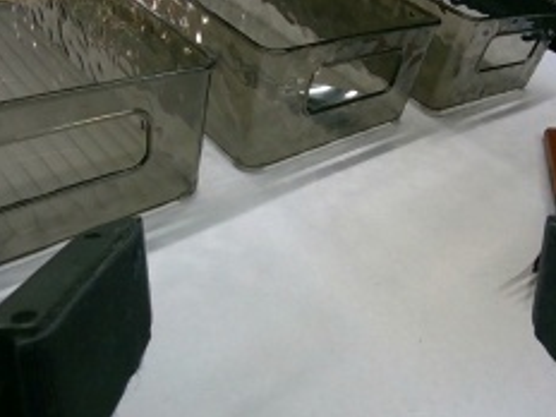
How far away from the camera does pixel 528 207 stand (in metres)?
0.33

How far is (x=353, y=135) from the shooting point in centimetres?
35.4

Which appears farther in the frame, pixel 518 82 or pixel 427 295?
pixel 518 82

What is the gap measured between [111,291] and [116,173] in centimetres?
16.0

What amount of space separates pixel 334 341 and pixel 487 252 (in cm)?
11.9

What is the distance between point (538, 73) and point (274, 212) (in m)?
0.38

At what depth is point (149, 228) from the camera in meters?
0.26

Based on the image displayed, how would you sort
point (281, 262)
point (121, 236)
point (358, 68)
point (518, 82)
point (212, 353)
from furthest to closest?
point (518, 82) > point (358, 68) > point (281, 262) > point (212, 353) > point (121, 236)

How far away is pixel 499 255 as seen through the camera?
0.29 metres

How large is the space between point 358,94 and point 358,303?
0.16m

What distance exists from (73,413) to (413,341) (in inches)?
7.37

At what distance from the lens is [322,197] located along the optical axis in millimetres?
298

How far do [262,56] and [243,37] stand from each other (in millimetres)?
16

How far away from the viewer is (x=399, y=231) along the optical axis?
0.29 m

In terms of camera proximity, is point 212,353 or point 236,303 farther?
point 236,303

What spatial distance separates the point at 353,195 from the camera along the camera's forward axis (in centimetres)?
30.4

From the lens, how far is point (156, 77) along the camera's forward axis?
21.4 cm

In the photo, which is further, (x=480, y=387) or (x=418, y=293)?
(x=418, y=293)

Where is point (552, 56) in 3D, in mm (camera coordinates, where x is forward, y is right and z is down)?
(560, 305, -169)

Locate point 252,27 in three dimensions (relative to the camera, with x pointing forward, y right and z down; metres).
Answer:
(0.460, -0.022, -0.160)

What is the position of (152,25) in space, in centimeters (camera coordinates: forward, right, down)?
(26.2, -6.3, -9.2)

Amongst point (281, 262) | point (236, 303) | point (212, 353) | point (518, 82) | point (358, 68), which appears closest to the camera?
point (212, 353)

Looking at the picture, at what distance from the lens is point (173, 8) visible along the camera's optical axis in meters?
0.30
